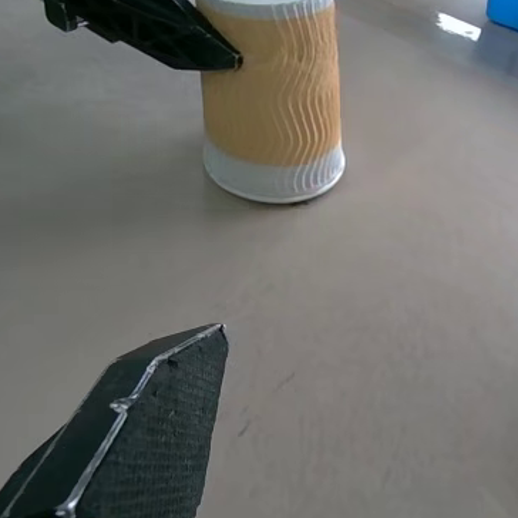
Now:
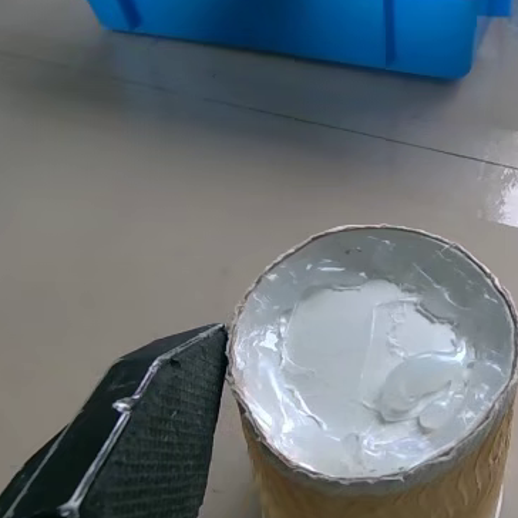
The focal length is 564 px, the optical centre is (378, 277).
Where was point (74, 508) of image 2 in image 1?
on the gripper
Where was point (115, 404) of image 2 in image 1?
on the gripper
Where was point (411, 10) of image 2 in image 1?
out of view
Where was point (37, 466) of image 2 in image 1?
on the gripper
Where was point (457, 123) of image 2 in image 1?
out of view
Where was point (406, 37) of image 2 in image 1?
out of view
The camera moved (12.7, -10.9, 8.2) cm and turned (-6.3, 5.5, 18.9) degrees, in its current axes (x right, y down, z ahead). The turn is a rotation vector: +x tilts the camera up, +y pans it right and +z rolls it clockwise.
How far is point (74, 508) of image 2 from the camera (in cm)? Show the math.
In image 1: it moves with the camera, so can't triangulate
Estimated depth: about 5.7 cm
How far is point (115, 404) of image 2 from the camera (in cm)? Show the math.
In image 1: it moves with the camera, so can't triangulate
Estimated depth: about 6.8 cm
